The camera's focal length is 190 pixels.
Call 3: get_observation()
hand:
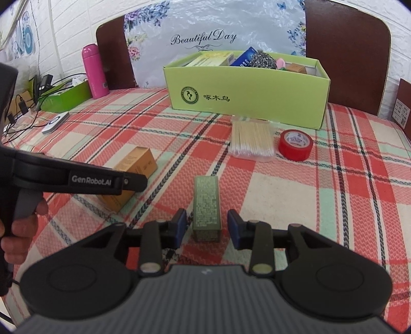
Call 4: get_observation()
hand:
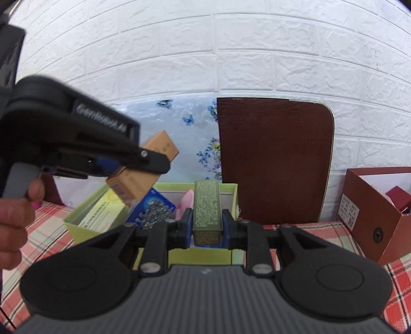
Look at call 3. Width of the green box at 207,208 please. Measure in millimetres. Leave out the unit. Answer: 22
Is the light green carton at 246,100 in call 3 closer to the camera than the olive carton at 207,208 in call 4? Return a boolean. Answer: false
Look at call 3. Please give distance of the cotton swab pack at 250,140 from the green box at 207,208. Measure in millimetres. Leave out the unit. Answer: 131
